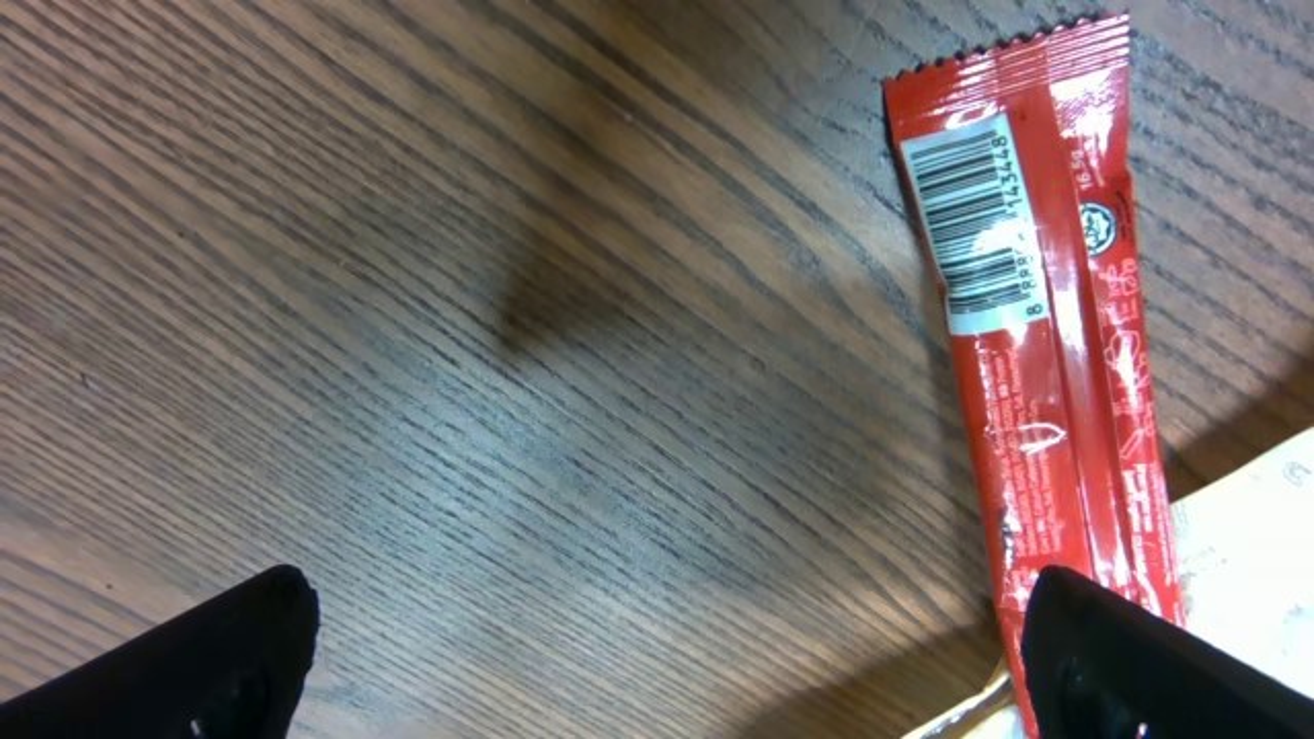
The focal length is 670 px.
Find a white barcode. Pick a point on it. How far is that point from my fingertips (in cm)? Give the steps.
Where the fingertips would meet: at (652, 607), depth ≈ 9.5 cm
White barcode: at (965, 171), depth ≈ 10.3 cm
Ahead = object depth − fingertip depth = 10.3 − 9.5 = 0.8 cm
Right of the fingertips ≈ 4.9 cm
Down from the fingertips ≈ -6.5 cm
Distance = √(ahead² + right² + down²) = √(0.8² + 4.9² + (-6.5)²) = 8.2 cm
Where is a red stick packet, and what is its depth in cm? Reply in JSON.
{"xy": [1011, 122], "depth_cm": 10.1}
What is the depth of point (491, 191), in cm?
11.6
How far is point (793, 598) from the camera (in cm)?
14.3
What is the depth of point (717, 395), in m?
0.126
